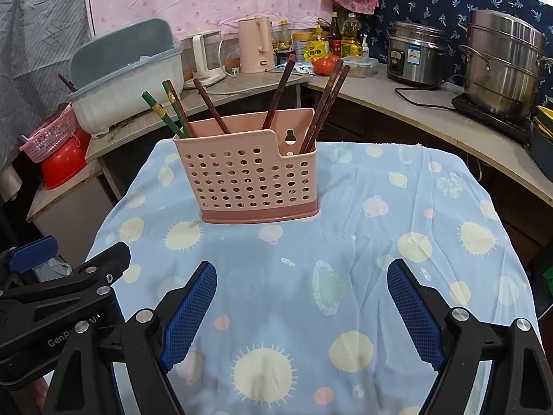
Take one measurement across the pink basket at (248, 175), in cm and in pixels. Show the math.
Physical size ~ 16.2 cm
Edges: (242, 114), (253, 223)
Apparent size = sqrt((253 - 242)**2 + (223 - 114)**2) = 110 px
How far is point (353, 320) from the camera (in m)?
0.250
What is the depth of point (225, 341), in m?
0.233
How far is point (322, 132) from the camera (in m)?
1.121
